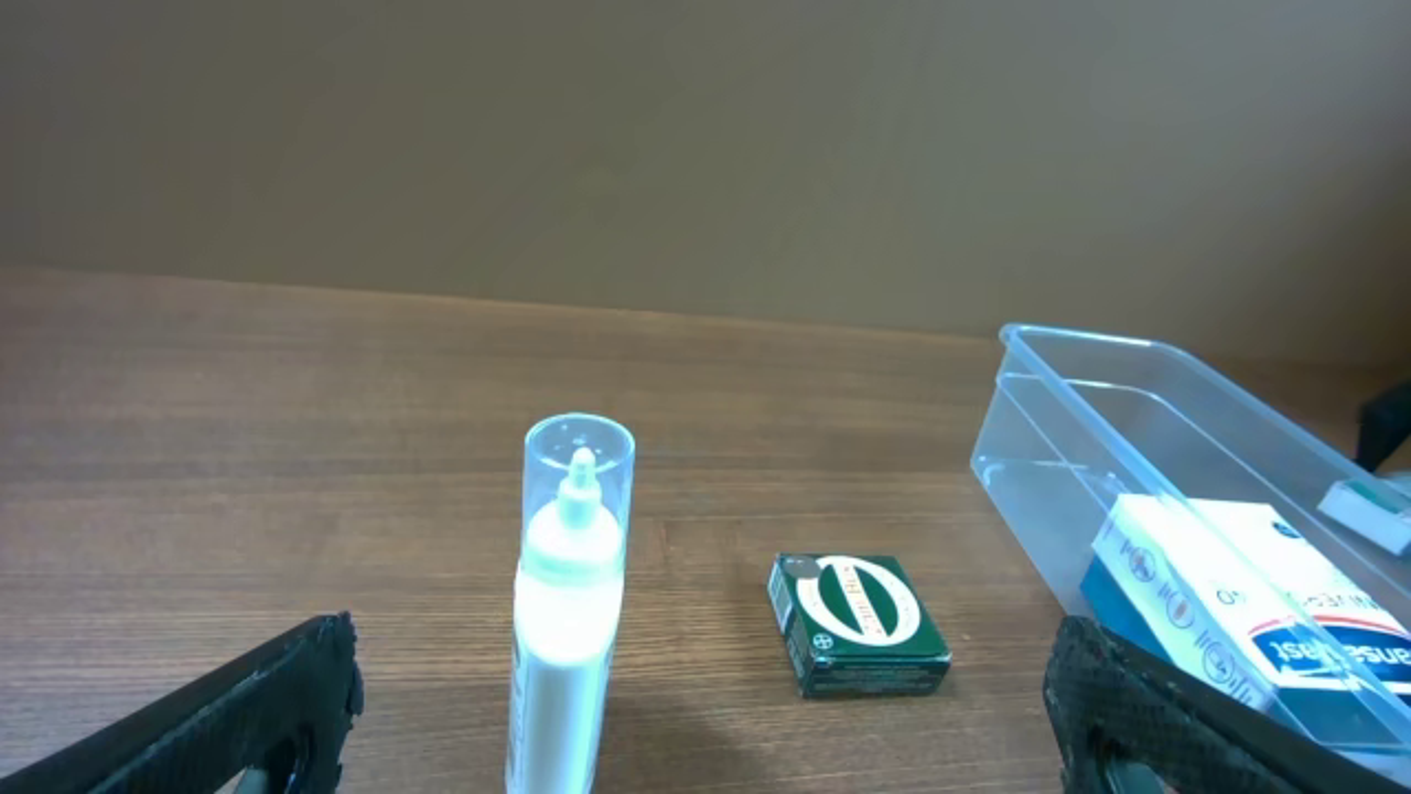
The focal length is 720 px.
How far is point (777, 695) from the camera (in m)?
0.302
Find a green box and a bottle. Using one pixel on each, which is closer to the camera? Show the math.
Green box: at (865, 640), depth ≈ 30.2 cm
Bottle: at (552, 720), depth ≈ 19.4 cm
Compare the depths: 19.4 < 30.2
Answer: bottle
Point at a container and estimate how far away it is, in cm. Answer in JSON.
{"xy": [1074, 448], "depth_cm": 37.5}
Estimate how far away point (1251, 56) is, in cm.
59.9
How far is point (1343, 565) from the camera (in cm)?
34.9
